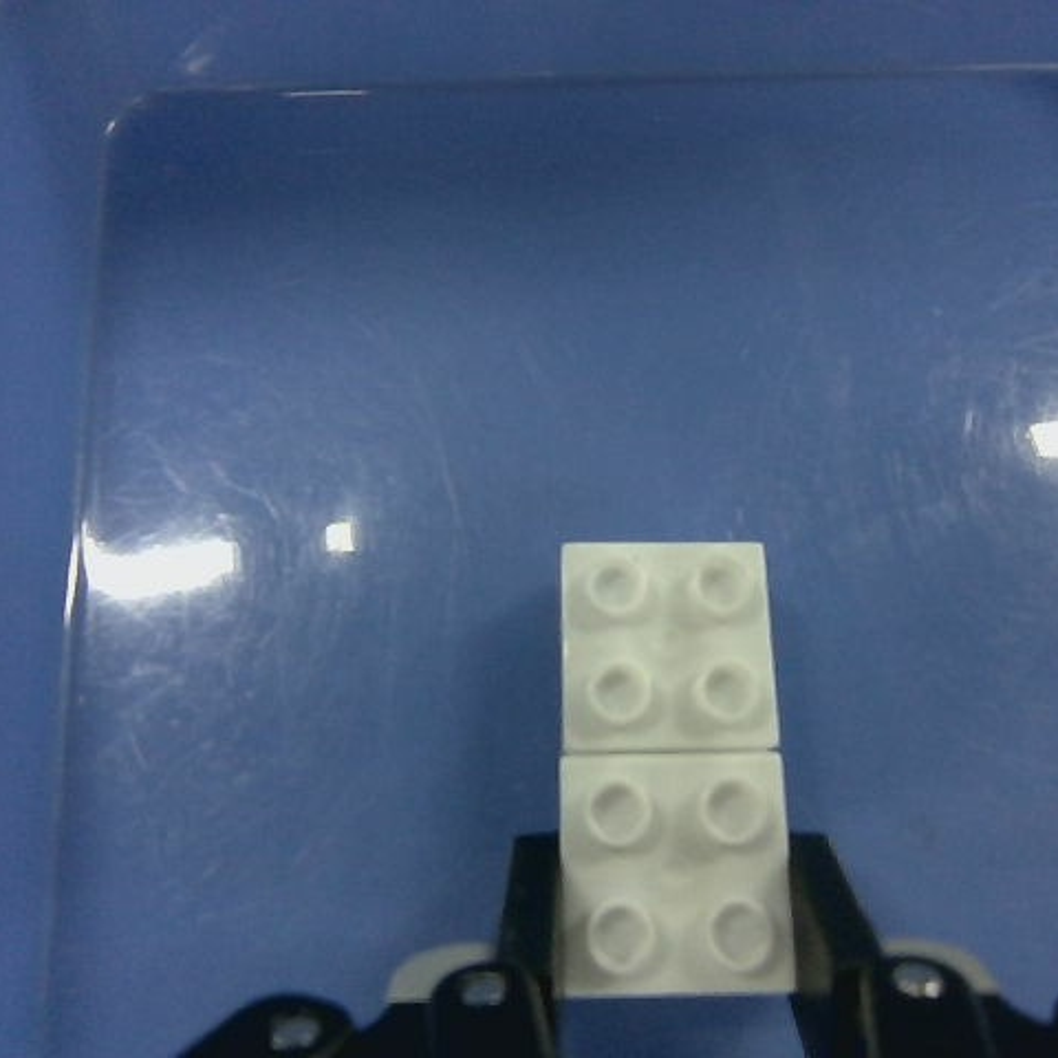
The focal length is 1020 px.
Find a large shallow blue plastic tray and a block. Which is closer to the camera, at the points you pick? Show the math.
Large shallow blue plastic tray: pixel (305, 309), depth ≈ 19.2 cm
Block: pixel (666, 629), depth ≈ 15.3 cm
Depths: 15.3 < 19.2
Answer: block
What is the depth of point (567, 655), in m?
0.15
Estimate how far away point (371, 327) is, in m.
0.19
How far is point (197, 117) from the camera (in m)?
0.20
